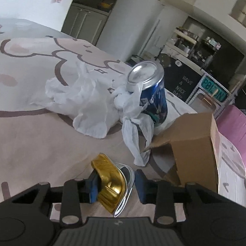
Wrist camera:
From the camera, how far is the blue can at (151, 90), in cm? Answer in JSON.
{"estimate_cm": 20.6}
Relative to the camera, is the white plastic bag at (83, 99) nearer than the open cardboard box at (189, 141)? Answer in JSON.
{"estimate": false}
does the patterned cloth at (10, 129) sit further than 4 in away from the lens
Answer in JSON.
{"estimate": true}
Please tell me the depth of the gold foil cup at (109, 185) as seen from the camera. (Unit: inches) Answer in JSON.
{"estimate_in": 4.9}
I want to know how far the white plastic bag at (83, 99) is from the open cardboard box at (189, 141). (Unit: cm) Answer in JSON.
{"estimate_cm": 13.4}
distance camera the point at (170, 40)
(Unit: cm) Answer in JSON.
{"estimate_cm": 177.0}
